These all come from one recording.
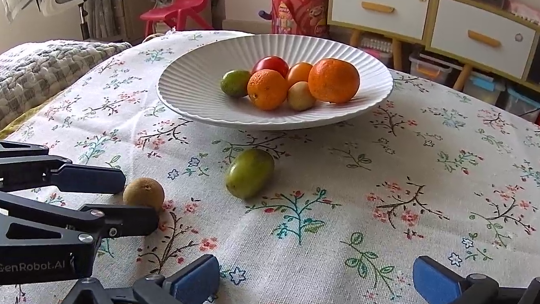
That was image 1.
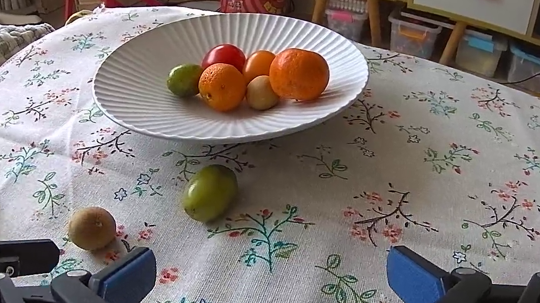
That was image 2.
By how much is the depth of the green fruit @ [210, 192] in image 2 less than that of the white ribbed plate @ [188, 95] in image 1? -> 3.3 cm.
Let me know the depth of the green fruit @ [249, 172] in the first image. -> 17.9 cm.
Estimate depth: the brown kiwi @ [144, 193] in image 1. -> 16.2 cm.
